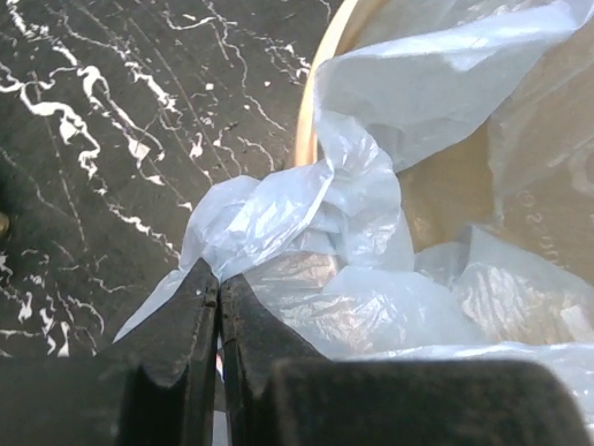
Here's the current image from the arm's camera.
Question: Say which is more distant from the camera: the spot at [443, 62] or the spot at [39, 96].
Answer: The spot at [39, 96].

Question: Find which of the spot at [12, 345] and the spot at [190, 331] lies farther from the camera.
Answer: The spot at [12, 345].

Question: What is the depth value of the spot at [33, 110]? (in centimeters)
Answer: Around 38.9 centimetres.

Question: Measure the spot at [443, 62] to the spot at [12, 345], straight line. (in centimeters)
Answer: Around 37.5 centimetres.

Question: Of the spot at [533, 23] and the spot at [204, 334], which has the smaller depth?
Answer: The spot at [204, 334].

Question: Kindly provide the distance between the spot at [39, 96] and the spot at [204, 334]. (in centimeters)
Answer: Around 38.2 centimetres.

